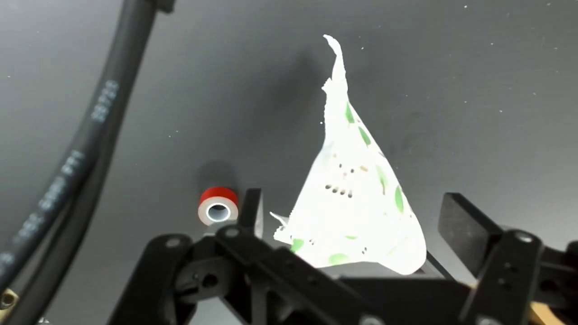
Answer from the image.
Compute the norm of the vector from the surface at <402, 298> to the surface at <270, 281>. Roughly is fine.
approximately 4 centimetres
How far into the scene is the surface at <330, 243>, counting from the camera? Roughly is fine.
approximately 21 centimetres
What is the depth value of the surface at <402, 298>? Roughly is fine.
approximately 9 centimetres
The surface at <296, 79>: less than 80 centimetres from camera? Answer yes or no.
yes
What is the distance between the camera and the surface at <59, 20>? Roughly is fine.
approximately 33 centimetres
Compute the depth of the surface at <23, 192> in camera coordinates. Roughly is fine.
approximately 42 centimetres
